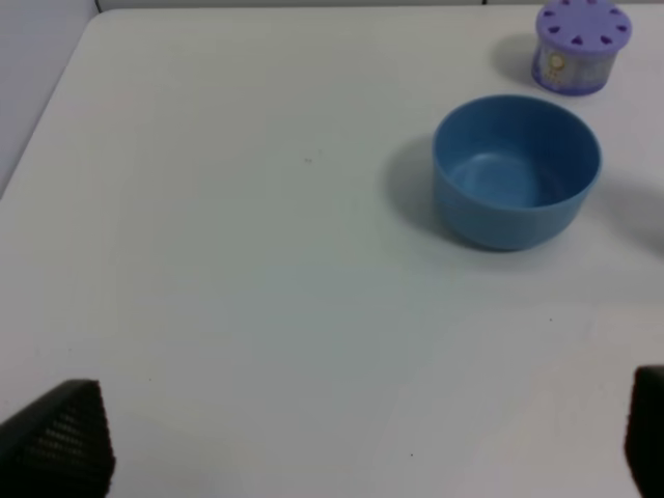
point-to-point distance the table at [209, 260]–pixel [453, 338] - 18.0 cm
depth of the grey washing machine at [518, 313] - no grey washing machine in this image
distance pixel [363, 362] to pixel [571, 427] - 12.5 cm
